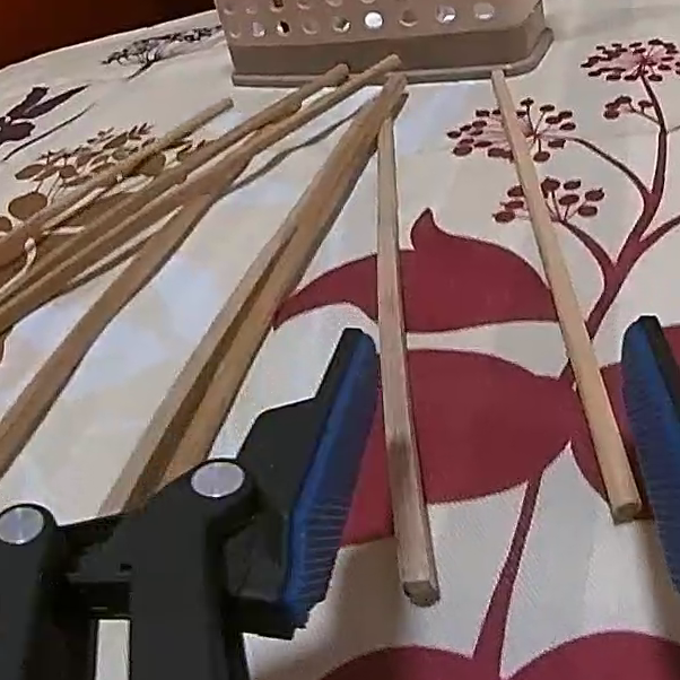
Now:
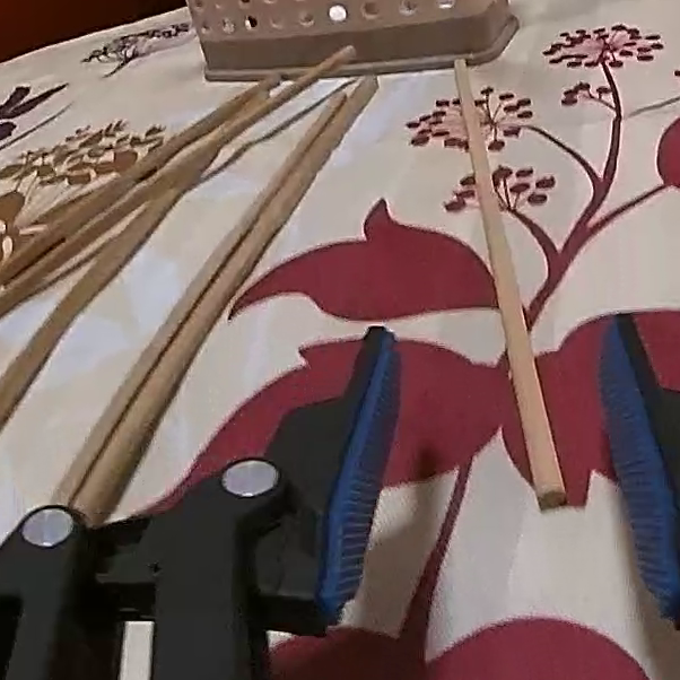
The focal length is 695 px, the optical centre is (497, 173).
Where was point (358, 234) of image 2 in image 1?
[405, 244]
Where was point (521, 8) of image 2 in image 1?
[556, 20]
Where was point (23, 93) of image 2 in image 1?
[40, 93]
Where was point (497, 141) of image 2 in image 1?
[542, 153]
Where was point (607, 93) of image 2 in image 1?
[648, 106]
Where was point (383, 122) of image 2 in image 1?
[423, 131]
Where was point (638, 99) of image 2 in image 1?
out of view
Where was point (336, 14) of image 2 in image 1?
[372, 20]
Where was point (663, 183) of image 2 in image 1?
out of view
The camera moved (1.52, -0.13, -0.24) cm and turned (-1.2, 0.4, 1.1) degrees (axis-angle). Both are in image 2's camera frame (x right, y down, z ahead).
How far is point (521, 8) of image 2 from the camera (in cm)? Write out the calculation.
Match in image 1: (556, 20)
Lens distortion: small
Without the rotation = (556, 20) rotated by (1.2, -0.4, -1.1) degrees = (548, 4)
Shift in x = 548 - 521 = 27 px
Pixels from centre = 548 - 497 = 51 px
Depth = (focal length * move right - pixels from centre * move ahead) / shift = (695 * 1.52 - 51 * (-0.24)) / 27 = (1056.4 - (-12.24)) / 27 = 1068.64 / 27 = 39.6 cm
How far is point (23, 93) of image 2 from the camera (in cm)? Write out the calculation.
Match in image 1: (40, 93)
Lens distortion: too large to triangulate
Depth ~ 47.2 cm
